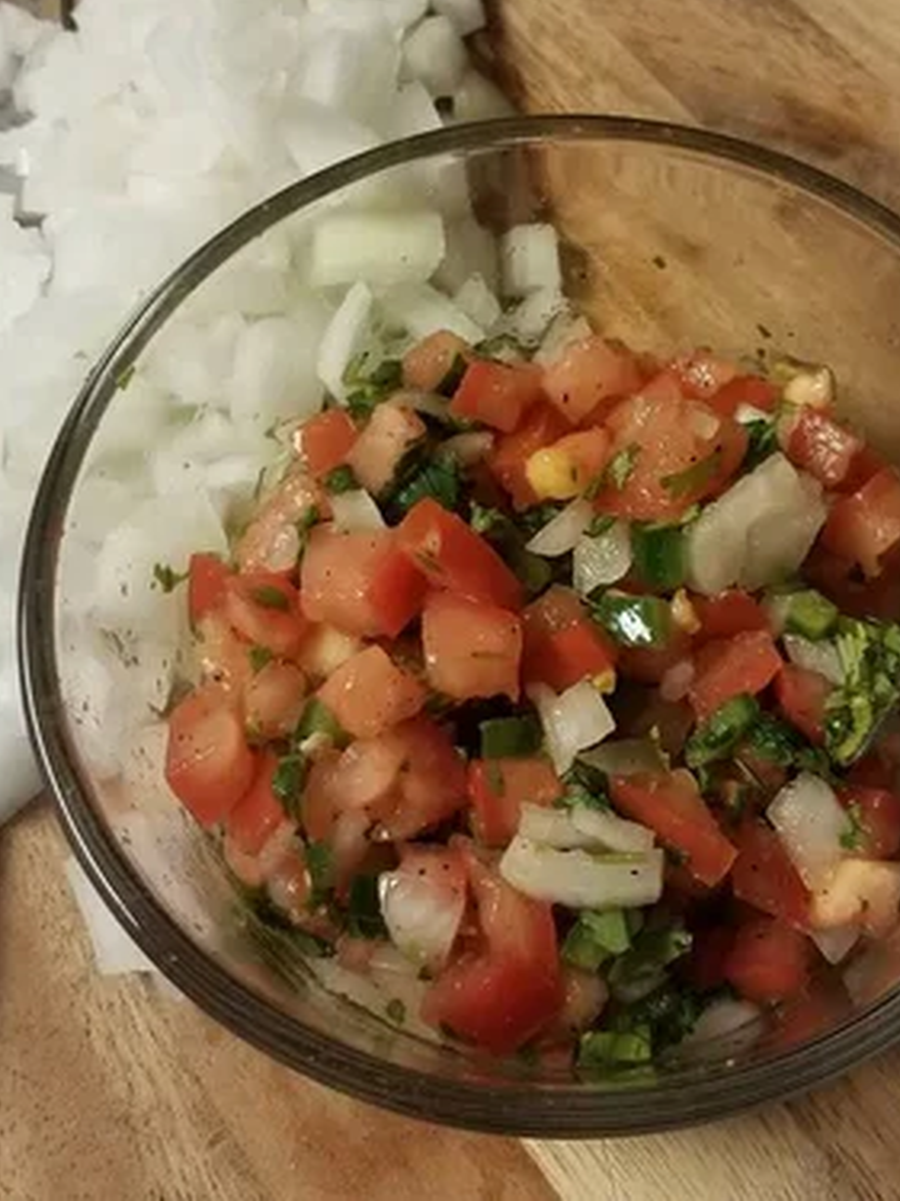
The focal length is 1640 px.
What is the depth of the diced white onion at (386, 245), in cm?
27.2
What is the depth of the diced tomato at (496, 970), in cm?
21.4
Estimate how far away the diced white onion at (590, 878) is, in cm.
21.1
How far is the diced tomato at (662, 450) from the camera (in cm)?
23.4
